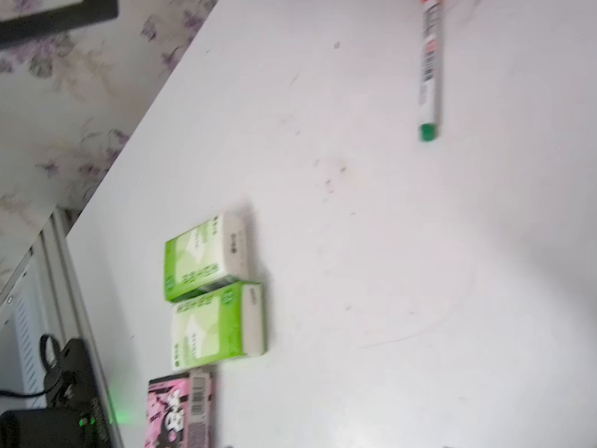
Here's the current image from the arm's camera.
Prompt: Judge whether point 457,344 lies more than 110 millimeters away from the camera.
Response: yes

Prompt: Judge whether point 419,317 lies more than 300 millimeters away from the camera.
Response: no

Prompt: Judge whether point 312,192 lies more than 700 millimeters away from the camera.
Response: no

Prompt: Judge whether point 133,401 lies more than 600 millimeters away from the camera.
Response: no

